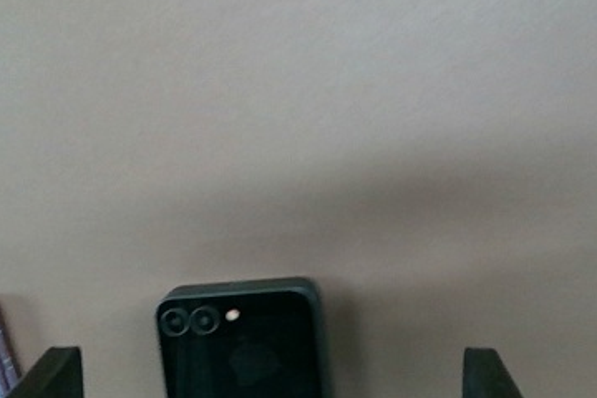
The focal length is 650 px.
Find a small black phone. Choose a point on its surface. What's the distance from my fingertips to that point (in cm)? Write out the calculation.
Where the fingertips would meet: pixel (273, 363), depth ~ 16.4 cm
Small black phone: pixel (244, 344), depth ~ 27.2 cm
Forward = object depth - fingertip depth = 27.2 - 16.4 = 10.8 cm
Right of the fingertips ~ -1.9 cm
Down from the fingertips ~ 3.3 cm
Distance = sqrt(forward**2 + right**2 + down**2) = sqrt(10.8**2 + (-1.9)**2 + 3.3**2) = 11.5 cm
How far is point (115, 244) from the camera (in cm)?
29.3
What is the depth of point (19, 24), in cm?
28.9
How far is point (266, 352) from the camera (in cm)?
27.1
